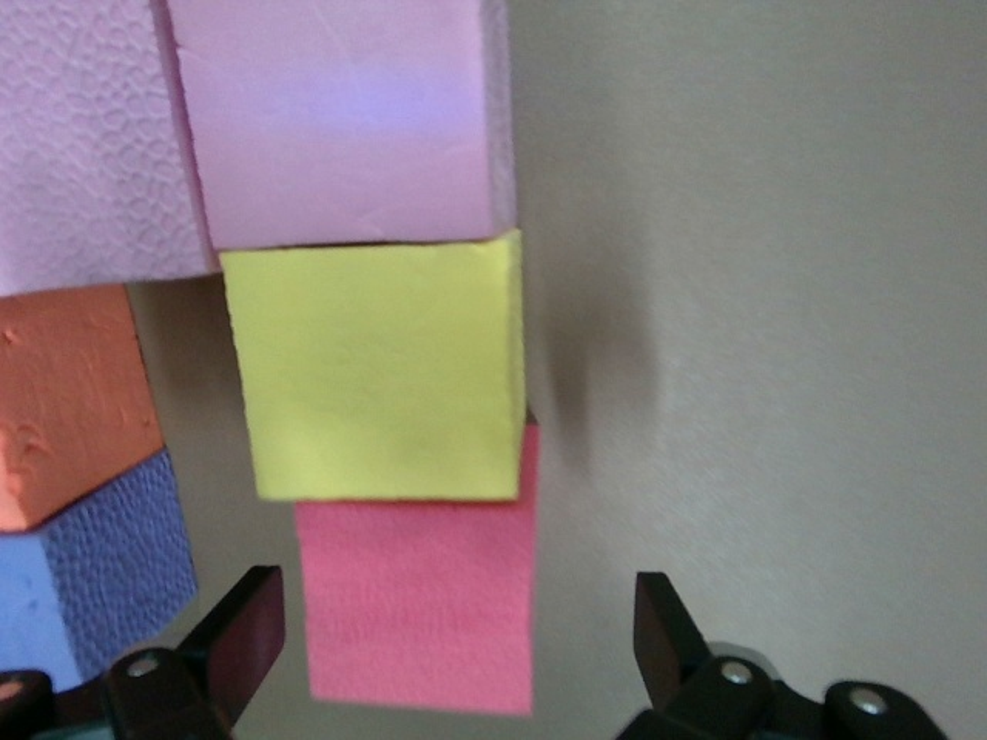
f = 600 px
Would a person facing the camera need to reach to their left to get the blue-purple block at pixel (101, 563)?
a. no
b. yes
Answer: a
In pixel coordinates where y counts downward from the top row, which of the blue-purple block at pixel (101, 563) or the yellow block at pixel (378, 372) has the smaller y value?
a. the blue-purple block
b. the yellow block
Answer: b
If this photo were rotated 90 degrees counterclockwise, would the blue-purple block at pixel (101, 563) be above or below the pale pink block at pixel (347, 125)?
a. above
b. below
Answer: b
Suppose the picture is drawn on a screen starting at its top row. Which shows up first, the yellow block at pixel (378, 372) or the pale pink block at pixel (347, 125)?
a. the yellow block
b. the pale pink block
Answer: b
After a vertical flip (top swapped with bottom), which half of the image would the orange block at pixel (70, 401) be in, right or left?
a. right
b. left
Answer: b
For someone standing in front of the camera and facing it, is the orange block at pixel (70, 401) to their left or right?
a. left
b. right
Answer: b
